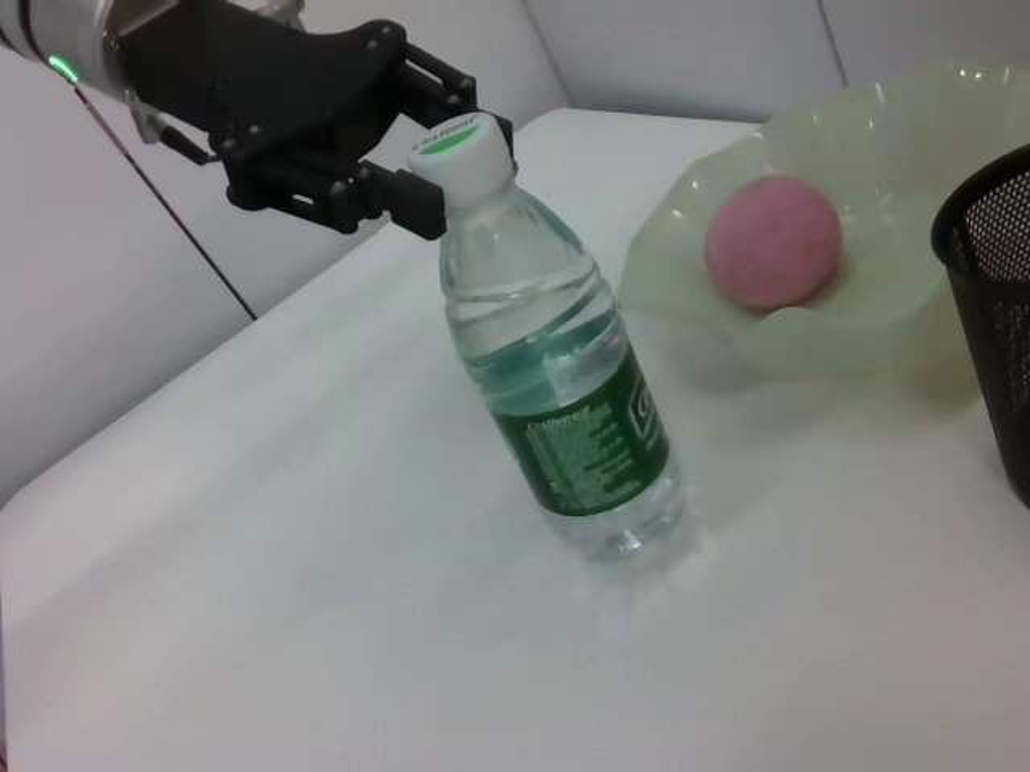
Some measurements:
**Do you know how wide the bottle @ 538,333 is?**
That'd be about 58 millimetres.

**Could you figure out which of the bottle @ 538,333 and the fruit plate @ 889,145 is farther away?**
Probably the fruit plate.

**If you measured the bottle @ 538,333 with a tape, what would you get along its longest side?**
I make the bottle @ 538,333 about 187 millimetres.

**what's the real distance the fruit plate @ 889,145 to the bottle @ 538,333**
Best guess: 280 millimetres.

